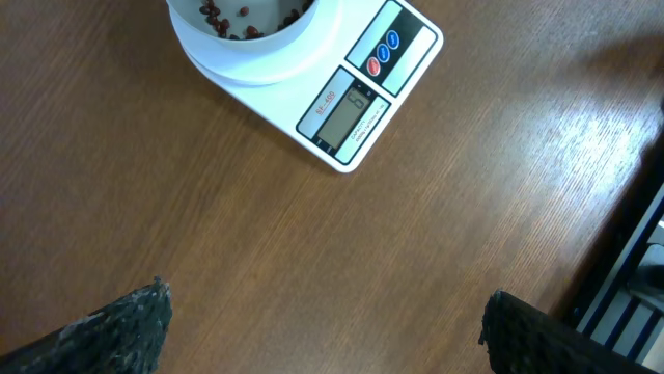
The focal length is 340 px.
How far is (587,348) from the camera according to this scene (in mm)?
64

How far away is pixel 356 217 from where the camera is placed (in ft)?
1.000

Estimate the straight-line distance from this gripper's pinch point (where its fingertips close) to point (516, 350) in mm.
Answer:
49

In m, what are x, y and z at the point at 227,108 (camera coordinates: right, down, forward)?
(-0.097, -0.073, 0.311)

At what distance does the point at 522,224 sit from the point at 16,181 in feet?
1.540

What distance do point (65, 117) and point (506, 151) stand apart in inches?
16.19

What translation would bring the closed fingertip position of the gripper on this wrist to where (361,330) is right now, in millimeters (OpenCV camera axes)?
(27, 94, 205)

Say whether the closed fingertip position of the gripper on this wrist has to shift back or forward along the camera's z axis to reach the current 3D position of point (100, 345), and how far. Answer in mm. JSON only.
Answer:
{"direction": "back", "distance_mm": 28}

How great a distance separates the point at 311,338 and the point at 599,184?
295 millimetres

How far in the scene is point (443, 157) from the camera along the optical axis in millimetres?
306

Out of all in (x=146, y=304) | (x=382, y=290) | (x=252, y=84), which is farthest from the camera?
(x=382, y=290)

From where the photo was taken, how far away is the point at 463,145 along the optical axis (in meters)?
0.306

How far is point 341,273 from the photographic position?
0.303 meters

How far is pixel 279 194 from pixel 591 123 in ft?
0.960

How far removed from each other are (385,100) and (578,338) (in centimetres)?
24.9

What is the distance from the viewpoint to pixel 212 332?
0.992 ft

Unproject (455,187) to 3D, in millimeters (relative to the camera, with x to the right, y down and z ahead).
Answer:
(111, 0, 304)

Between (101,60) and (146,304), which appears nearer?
(146,304)

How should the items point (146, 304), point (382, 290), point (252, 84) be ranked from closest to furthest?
1. point (146, 304)
2. point (252, 84)
3. point (382, 290)

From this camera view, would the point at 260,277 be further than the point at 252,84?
Yes

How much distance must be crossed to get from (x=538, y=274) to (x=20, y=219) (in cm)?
47.9

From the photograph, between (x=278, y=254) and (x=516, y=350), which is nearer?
(x=516, y=350)

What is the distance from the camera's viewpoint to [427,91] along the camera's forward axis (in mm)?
308

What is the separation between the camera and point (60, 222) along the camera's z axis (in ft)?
1.016

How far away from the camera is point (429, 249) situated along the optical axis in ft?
0.993

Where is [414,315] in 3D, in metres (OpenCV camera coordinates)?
(0.073, 0.114, 0.300)

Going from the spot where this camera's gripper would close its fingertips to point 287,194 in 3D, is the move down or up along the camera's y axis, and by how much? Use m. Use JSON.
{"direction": "up", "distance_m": 0.027}
